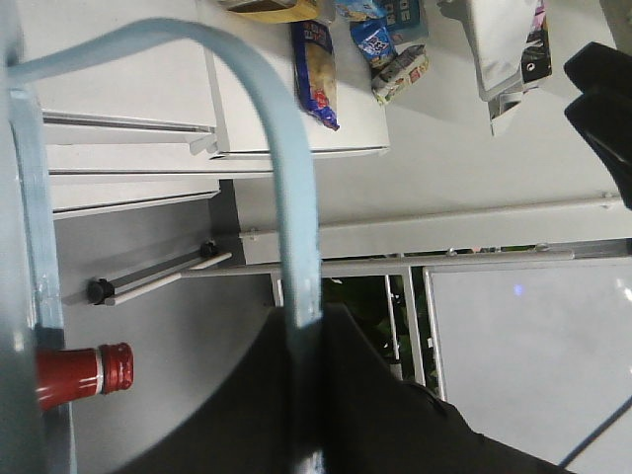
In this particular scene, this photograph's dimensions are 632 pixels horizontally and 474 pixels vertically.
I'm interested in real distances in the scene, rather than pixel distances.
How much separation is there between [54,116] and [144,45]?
0.13 m

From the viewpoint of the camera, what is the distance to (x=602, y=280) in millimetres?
1020

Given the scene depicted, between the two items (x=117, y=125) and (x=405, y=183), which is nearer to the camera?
(x=117, y=125)

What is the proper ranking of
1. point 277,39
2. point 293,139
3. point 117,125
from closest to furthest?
point 293,139 → point 117,125 → point 277,39

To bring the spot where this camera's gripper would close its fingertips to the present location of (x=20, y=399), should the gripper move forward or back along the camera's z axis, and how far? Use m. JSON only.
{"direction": "forward", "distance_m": 0.085}

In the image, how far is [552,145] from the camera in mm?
1292

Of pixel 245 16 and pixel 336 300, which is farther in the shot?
pixel 336 300

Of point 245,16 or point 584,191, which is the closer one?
point 245,16

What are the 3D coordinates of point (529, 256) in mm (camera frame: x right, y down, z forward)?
(493, 93, 1069)

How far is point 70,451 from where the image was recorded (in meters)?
0.25

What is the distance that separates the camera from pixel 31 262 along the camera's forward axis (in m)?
0.24

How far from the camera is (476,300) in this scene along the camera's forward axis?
1125 millimetres

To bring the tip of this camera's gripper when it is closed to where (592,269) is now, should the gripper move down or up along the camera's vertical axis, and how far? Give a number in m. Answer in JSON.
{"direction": "down", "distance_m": 0.086}

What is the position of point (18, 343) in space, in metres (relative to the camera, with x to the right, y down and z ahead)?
(-0.130, 0.059, 0.221)

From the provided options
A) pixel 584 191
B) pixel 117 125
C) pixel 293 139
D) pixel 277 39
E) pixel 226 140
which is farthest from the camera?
pixel 584 191

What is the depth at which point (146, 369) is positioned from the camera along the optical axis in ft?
4.53

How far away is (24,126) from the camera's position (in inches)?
9.45

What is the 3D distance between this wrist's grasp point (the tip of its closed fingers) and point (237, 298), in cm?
174.4

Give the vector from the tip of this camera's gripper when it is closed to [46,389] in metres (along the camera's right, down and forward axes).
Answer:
(-0.113, 0.047, 0.093)

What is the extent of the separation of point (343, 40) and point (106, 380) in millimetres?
918

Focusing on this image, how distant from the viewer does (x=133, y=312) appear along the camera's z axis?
1.36 m

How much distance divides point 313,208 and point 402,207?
1410 mm

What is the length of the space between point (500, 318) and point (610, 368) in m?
0.24

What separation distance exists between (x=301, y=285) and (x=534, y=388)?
1.19m

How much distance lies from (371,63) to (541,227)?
64.9 cm

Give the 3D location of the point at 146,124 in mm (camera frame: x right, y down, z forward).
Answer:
(-140, -79, 431)

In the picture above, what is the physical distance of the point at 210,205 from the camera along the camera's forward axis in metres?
1.68
